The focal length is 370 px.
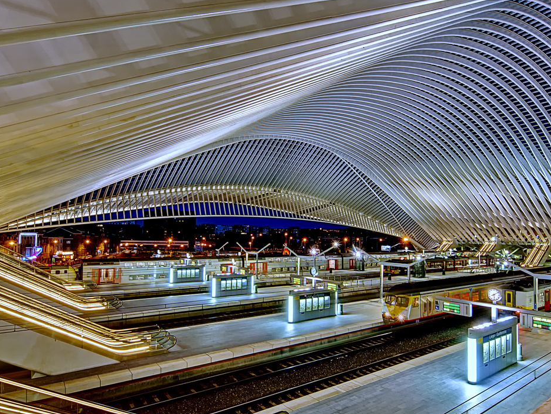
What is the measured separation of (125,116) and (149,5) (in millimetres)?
4005

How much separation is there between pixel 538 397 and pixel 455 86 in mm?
26089

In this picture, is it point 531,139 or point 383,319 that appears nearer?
point 383,319

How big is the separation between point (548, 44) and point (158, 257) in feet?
121

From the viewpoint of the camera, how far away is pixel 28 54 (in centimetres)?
453

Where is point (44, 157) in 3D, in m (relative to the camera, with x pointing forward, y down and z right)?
(9.42, -1.17, -5.56)

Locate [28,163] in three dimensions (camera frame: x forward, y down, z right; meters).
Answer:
(9.59, -1.03, -6.06)

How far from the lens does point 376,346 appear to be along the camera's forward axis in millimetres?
14798

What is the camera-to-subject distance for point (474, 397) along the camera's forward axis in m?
8.39

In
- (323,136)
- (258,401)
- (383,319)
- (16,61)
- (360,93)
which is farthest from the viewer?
(323,136)

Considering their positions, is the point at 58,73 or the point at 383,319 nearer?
the point at 58,73

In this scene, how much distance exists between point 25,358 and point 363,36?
12699 mm

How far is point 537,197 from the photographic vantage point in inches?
1302

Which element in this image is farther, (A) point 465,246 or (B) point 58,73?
(A) point 465,246

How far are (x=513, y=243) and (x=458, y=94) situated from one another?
19.4 metres

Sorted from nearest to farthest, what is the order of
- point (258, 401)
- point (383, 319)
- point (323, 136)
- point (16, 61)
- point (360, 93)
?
1. point (16, 61)
2. point (258, 401)
3. point (383, 319)
4. point (360, 93)
5. point (323, 136)

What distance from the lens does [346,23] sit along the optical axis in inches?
290

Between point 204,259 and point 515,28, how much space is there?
102ft

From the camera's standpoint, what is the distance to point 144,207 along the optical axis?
4229 centimetres

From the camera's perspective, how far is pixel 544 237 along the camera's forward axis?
35.4 m

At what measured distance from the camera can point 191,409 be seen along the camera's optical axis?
10039 mm

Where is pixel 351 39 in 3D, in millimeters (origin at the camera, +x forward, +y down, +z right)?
(8272, -3680, 1723)

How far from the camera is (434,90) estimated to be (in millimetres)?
30486
